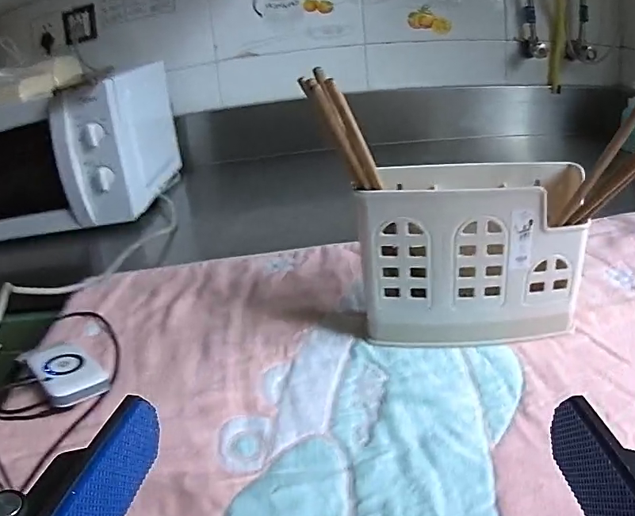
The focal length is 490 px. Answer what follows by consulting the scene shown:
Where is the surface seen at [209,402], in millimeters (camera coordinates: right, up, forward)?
(-90, -118, 384)

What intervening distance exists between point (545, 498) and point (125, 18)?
1143 millimetres

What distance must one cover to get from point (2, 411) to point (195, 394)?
0.670ft

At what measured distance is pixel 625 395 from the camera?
0.32m

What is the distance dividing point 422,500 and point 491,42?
1.02 meters

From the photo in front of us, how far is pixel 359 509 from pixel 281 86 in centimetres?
94.5

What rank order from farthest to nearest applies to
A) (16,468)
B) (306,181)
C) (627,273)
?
1. (306,181)
2. (627,273)
3. (16,468)

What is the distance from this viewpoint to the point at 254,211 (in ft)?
2.58

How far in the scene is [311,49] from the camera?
101.0cm

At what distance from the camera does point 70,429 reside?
358 mm

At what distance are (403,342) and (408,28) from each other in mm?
823

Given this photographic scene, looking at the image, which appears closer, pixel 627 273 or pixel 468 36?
pixel 627 273

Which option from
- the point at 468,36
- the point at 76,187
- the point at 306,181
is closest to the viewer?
the point at 76,187

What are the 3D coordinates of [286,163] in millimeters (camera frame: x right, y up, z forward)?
(-66, 199, 1021)

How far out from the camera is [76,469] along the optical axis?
0.08 metres

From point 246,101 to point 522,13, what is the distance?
0.67 metres

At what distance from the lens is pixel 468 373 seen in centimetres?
37.9

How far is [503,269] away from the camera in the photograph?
37.5cm

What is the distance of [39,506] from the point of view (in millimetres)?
68

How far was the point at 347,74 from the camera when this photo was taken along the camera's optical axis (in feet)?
3.40

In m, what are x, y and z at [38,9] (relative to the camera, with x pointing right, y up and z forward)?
(-0.677, 0.588, 0.917)

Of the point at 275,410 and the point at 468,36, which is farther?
the point at 468,36
